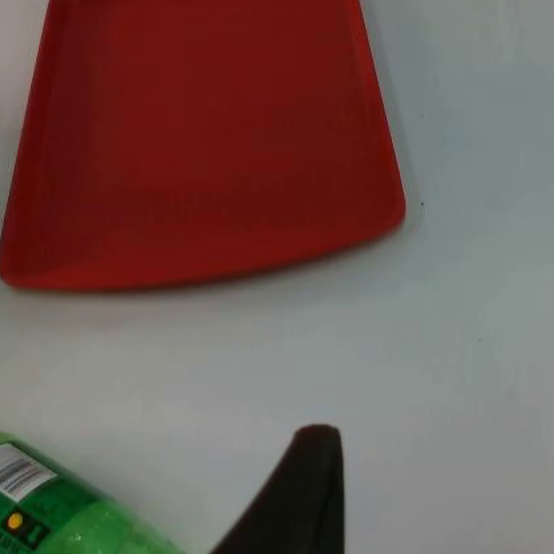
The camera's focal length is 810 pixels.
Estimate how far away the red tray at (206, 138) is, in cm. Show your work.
Actual span ≈ 25.5 cm
Edges: (21, 135), (374, 78)
Apparent span = √((374 - 21)² + (135 - 78)²) = 358 px
Distance = focal length × actual span / apparent span = 810 × 25.5 / 358 = 57.7 cm
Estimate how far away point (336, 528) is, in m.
0.102
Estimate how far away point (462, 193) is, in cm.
53.1
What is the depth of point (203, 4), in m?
0.689
